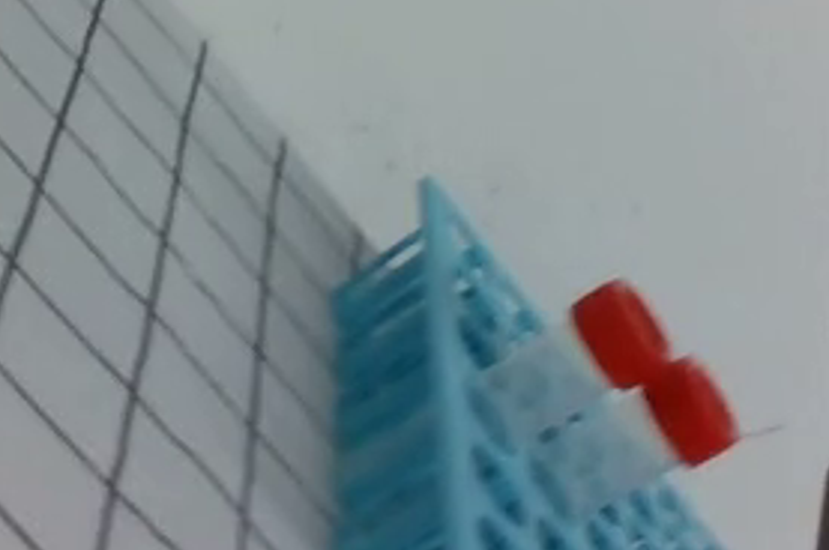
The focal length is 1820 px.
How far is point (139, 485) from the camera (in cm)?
44.4
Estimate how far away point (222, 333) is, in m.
0.542
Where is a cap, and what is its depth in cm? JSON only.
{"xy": [615, 324], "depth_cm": 51.8}
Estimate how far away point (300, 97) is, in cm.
69.2
